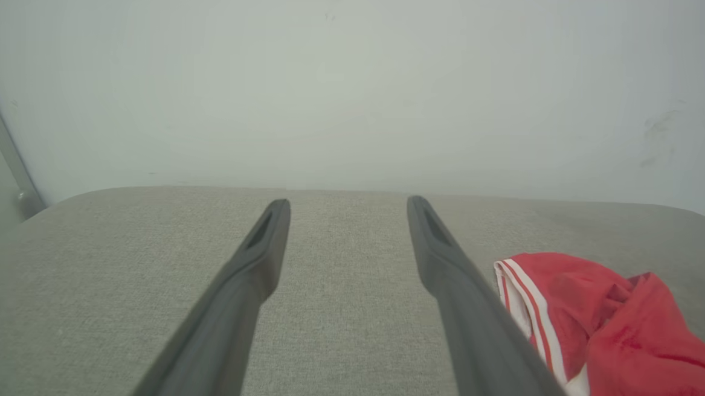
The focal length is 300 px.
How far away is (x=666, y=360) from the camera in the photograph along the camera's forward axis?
165 mm

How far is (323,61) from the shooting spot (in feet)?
1.732

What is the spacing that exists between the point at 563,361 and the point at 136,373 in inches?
11.78

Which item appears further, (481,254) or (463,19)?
(463,19)

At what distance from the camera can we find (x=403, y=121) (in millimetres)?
582

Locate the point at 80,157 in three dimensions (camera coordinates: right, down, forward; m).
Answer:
(-0.567, -0.085, 0.606)

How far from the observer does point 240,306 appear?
69mm

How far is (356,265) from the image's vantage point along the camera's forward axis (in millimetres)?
309

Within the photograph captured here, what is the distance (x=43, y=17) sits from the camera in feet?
1.567

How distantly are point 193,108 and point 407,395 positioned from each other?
58.2 centimetres

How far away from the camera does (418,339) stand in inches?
9.46

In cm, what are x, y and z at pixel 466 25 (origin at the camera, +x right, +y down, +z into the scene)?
(20.3, -31.0, 50.4)

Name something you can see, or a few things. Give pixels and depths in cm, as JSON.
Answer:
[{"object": "garment", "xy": [618, 328], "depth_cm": 18.3}]

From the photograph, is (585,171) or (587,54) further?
(585,171)

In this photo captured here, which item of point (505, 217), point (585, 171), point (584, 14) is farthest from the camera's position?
point (585, 171)

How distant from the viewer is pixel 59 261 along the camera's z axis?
30.0cm

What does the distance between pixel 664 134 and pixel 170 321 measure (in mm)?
957

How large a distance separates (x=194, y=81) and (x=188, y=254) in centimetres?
37.4
